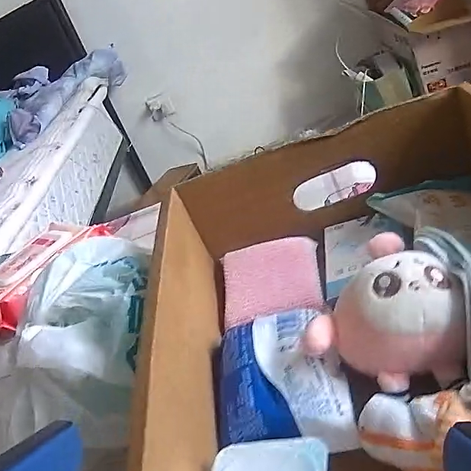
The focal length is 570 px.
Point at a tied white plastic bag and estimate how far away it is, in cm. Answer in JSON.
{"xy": [81, 326], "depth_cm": 40.2}
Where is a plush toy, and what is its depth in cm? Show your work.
Position in the image: (394, 322)
Edges: (371, 375), (438, 258)
Size in the image = sqrt((438 - 371)^2 + (375 - 258)^2) = 135 px
True size: about 8.6 cm
Depth = focal length * true size / size in the image = 570 * 8.6 / 135 = 36.3 cm
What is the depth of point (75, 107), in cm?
156.1
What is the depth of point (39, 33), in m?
1.768
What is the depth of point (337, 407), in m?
0.340
